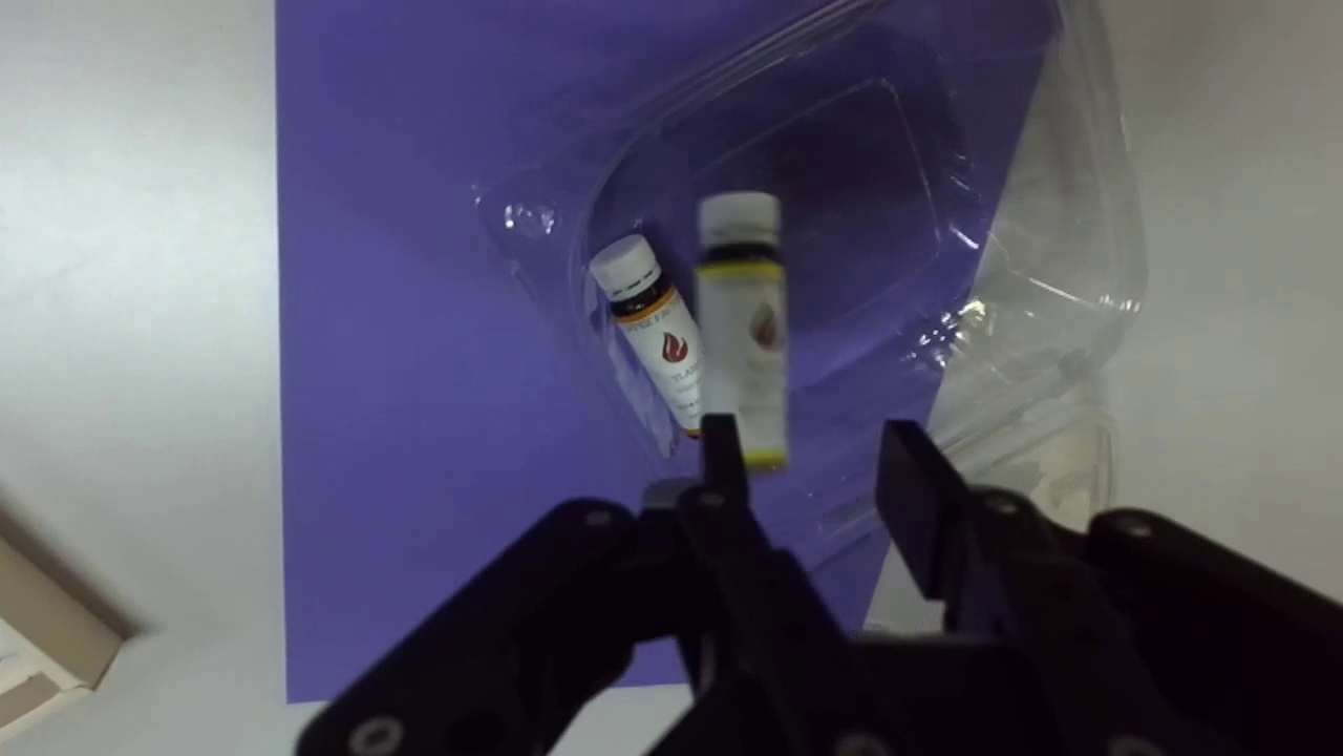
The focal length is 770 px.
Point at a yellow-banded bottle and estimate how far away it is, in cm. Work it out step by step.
Position in the image: (741, 347)
Opposite edges: (700, 331), (786, 331)
Size in pixels = 786 - 700 = 86 px
Actual size: about 2.7 cm
Distance from the camera = focal length * actual size / size in pixels = 770 * 2.7 / 86 = 24.2 cm
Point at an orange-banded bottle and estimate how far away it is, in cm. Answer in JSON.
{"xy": [663, 352], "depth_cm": 25.7}
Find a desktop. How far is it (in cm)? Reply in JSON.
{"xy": [137, 264], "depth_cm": 24.4}
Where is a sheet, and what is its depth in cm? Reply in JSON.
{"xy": [420, 420], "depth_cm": 28.6}
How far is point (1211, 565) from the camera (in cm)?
11.0
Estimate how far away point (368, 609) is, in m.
0.31
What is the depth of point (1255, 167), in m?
0.33
